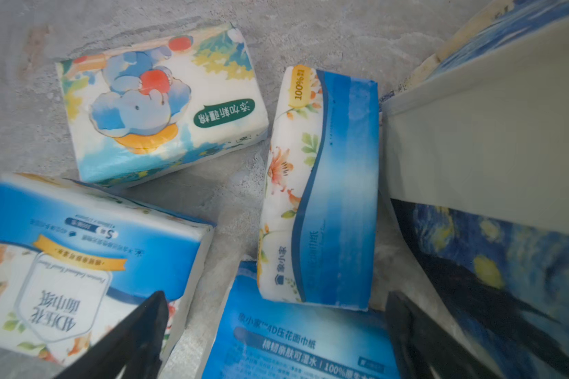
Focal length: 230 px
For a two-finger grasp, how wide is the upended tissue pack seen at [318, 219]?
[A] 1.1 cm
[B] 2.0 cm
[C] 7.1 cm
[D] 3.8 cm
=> C
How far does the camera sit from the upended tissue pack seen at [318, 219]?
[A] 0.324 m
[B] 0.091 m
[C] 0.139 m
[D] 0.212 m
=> C
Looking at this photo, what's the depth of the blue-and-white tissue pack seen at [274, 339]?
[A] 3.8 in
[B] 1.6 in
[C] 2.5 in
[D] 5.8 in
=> D
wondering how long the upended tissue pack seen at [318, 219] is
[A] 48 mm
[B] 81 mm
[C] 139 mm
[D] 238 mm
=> C
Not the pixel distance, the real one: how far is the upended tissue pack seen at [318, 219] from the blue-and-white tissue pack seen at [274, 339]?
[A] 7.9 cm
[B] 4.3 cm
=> A
